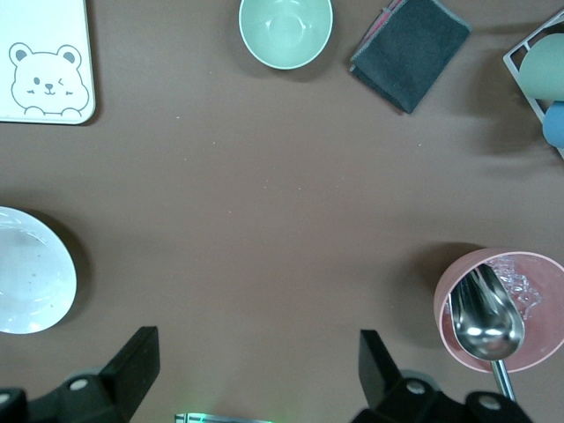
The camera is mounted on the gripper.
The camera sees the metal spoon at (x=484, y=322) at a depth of 52.3 cm.
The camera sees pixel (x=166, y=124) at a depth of 52.3 cm.
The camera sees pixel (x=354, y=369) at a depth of 63.1 cm.
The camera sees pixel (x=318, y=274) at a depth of 58.4 cm.
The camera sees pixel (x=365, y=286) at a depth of 58.8 cm.
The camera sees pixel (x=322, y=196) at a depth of 54.9 cm.
